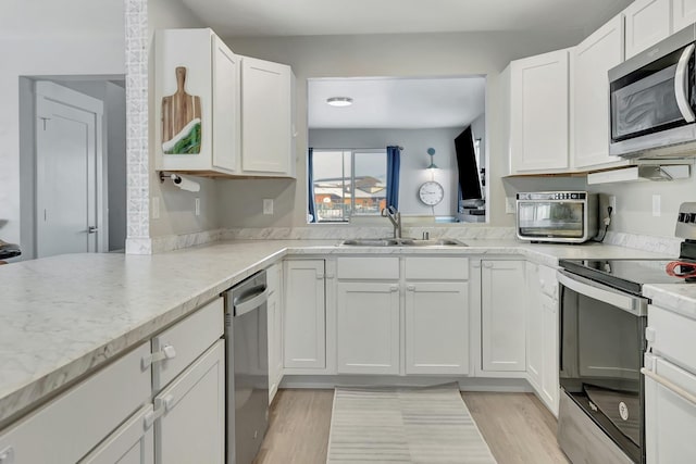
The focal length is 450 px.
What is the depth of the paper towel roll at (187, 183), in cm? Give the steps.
Opposite edges: (171, 178), (200, 189)
Actual size ≈ 17.5 cm
Apparent size = √((200 − 171)² + (189 − 178)²) = 31 px
Depth = focal length × actual size ÷ apparent size = 450 × 17.5 ÷ 31 = 254.0 cm
